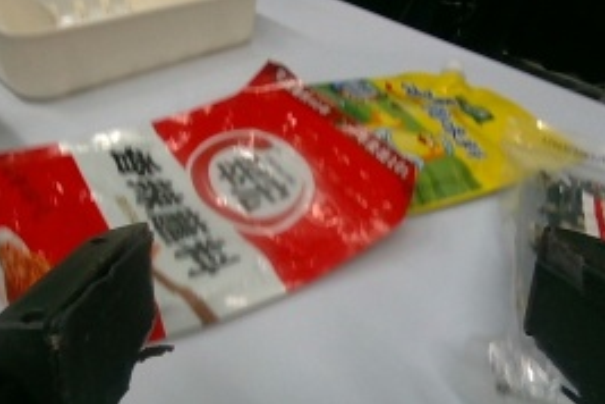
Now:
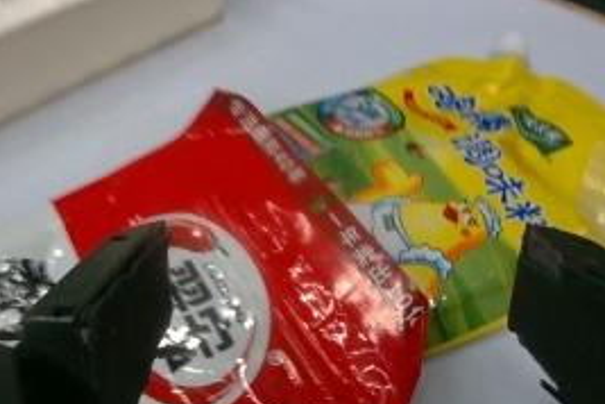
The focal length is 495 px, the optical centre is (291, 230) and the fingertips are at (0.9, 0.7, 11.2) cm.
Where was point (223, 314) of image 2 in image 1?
[280, 181]
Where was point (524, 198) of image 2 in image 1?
[466, 137]
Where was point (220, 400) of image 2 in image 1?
[282, 225]
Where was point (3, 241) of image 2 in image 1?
[121, 139]
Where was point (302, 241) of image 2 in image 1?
[332, 144]
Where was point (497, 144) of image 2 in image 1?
[448, 110]
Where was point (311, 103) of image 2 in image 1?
[326, 83]
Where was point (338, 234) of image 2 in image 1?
[355, 139]
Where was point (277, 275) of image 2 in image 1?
[316, 162]
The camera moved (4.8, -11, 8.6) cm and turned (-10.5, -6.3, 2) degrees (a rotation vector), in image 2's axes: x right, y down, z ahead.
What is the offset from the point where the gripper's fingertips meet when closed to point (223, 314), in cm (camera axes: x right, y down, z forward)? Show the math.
In image 1: (280, 181)
Lens distortion: small
With the camera's turn undone = (280, 181) rotated by (10.5, 6.3, -2) degrees = (332, 86)
Shift in y = 86 − 314 = -228 px
Pixels from centre = 86 − 230 = -144 px
Depth = (focal length × move down − pixels from centre × move ahead) ÷ shift = (495 × (-11) − (-144) × 8.6) ÷ (-228) = (-5445 − (-1238.4)) ÷ (-228) = -4206.6 ÷ (-228) = 18.5 cm
Right of the camera = (x − centre x) × depth ÷ focal length = (223 − 291) × 18.5 ÷ 495 = -2.5 cm
Down from the camera = (y − centre y) × depth ÷ focal length = (314 − 230) × 18.5 ÷ 495 = 3.1 cm
Offset = (right, down, depth) − fingertips = (-2.5, 3.1, 18.5) − (0.9, 0.7, 11.2) = (-3.4, 2.4, 7.3) cm
Would closing now pinch that exact spot? no
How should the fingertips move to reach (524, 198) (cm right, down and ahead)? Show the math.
In image 1: (466, 137)
Lens distortion: small
With the camera's turn undone = (466, 137) rotated by (10.5, 6.3, -2) degrees = (537, 23)
Shift in y = 23 − 198 = -175 px
Pixels from centre = 23 − 230 = -207 px
Depth = (focal length × move down − pixels from centre × move ahead) ÷ shift = (495 × (-11) − (-207) × 8.6) ÷ (-175) = (-5445 − (-1780.2)) ÷ (-175) = -3664.8 ÷ (-175) = 20.9 cm
Right of the camera = (x − centre x) × depth ÷ focal length = (524 − 291) × 20.9 ÷ 495 = 9.8 cm
Down from the camera = (y − centre y) × depth ÷ focal length = (198 − 230) × 20.9 ÷ 495 = -1.4 cm
Offset = (right, down, depth) − fingertips = (9.8, -1.4, 20.9) − (0.9, 0.7, 11.2) = (8.9, -2.1, 9.7) cm
Would closing now pinch that exact spot? no
